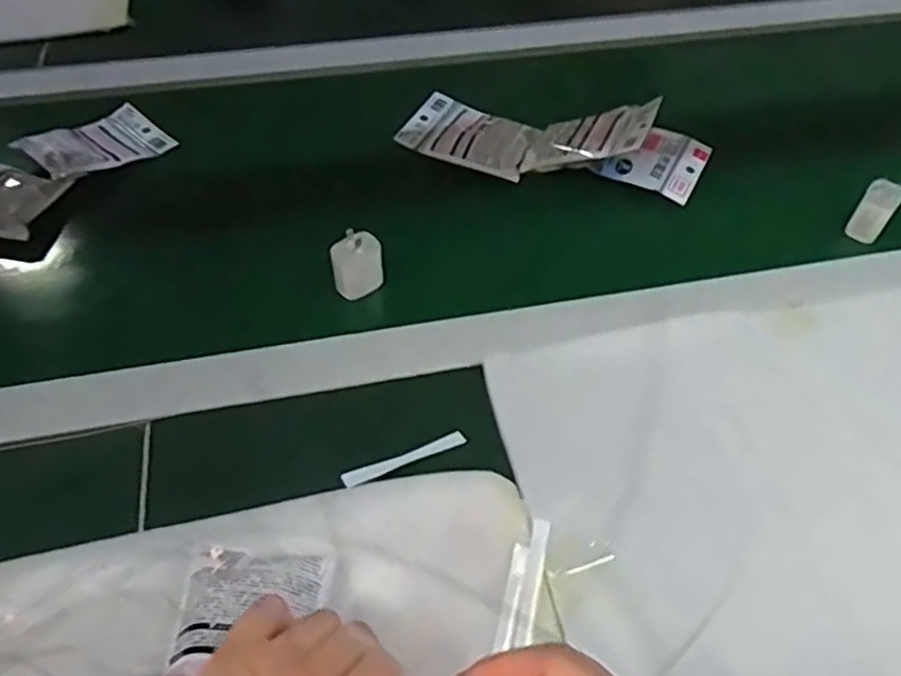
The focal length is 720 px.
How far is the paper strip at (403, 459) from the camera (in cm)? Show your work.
Opposite edges: (342, 482), (465, 437)
True size ≈ 9.4 cm
Size in pixels = √((465 - 342)² + (482 - 437)²) = 131 px
Distance from the camera = focal length · true size / size in pixels = 720 · 9.4 / 131 = 51.7 cm
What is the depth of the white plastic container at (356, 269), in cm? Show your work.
Opposite edges: (350, 228), (350, 301)
True size ≈ 6.4 cm
Size in pixels = 301 - 228 = 73 px
Distance from the camera = focal length · true size / size in pixels = 720 · 6.4 / 73 = 63.1 cm
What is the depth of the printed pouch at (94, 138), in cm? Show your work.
Opposite edges: (10, 147), (178, 143)
True size ≈ 17.6 cm
Size in pixels = √((178 - 10)² + (147 - 143)²) = 168 px
Distance from the camera = focal length · true size / size in pixels = 720 · 17.6 / 168 = 75.4 cm
